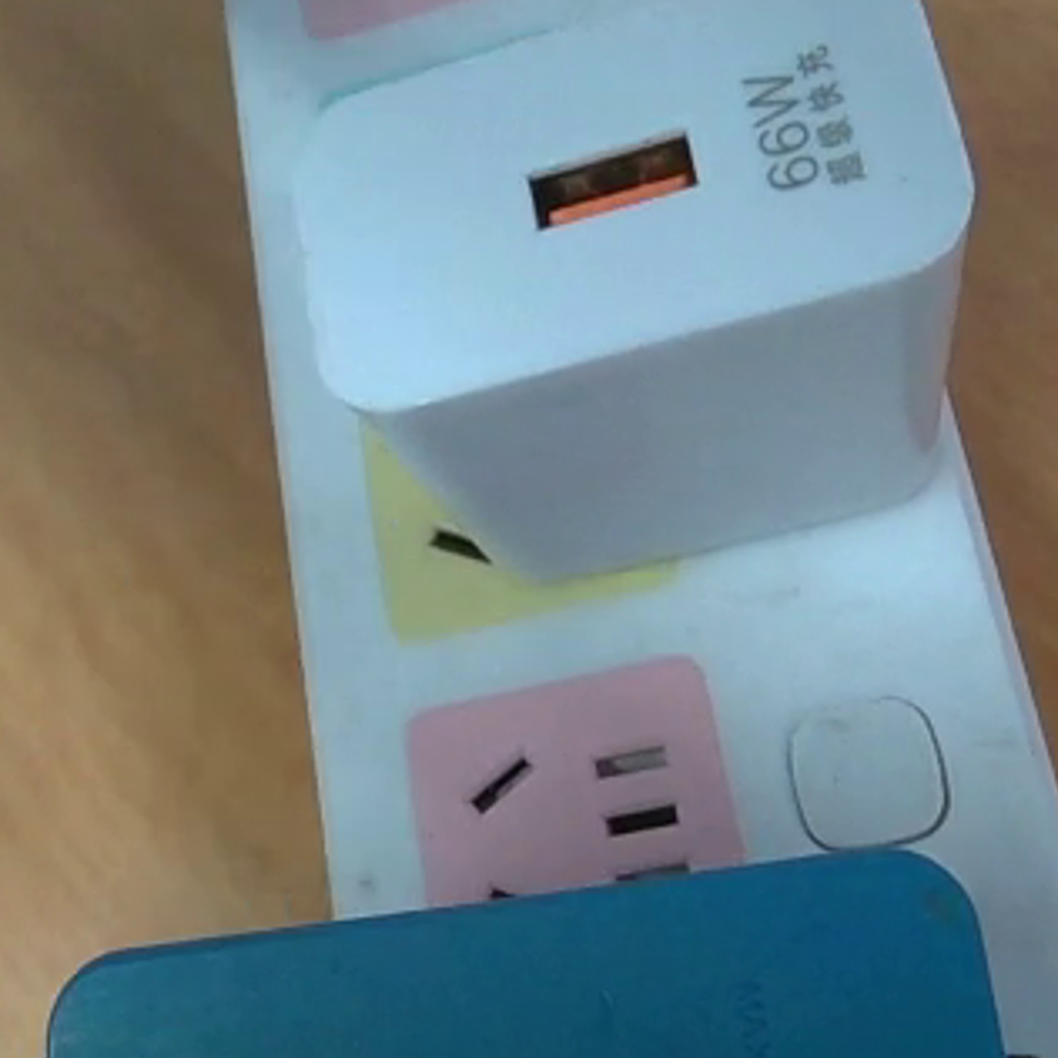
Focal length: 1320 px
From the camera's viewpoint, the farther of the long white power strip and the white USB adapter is the long white power strip.
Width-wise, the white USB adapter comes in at 50 mm.
